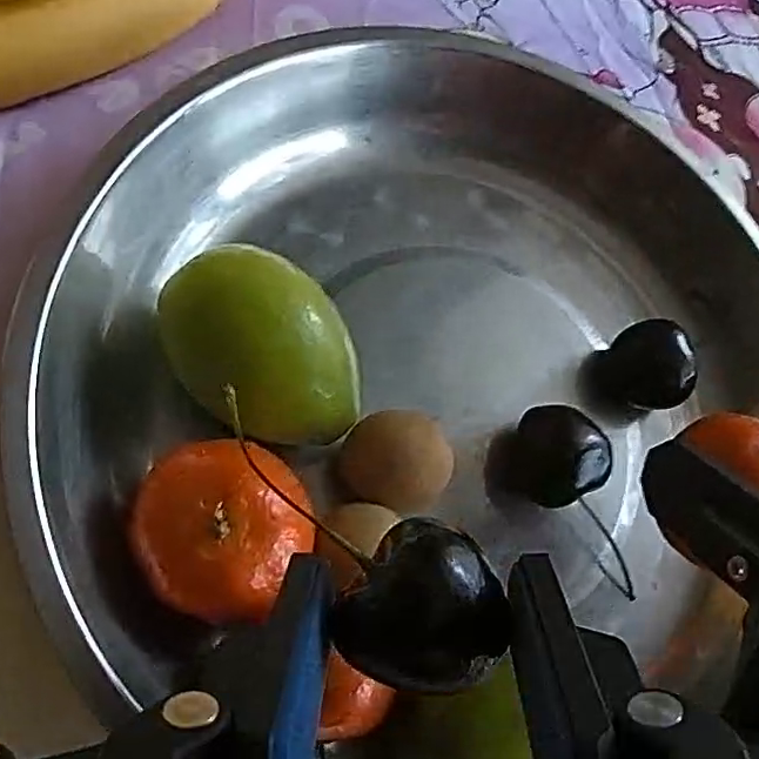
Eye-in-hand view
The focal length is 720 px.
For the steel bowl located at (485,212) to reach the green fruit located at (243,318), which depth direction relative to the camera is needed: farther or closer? closer
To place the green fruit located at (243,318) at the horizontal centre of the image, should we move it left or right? right
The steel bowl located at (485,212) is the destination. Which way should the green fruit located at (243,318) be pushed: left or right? right
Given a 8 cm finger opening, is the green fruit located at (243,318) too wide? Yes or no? No.
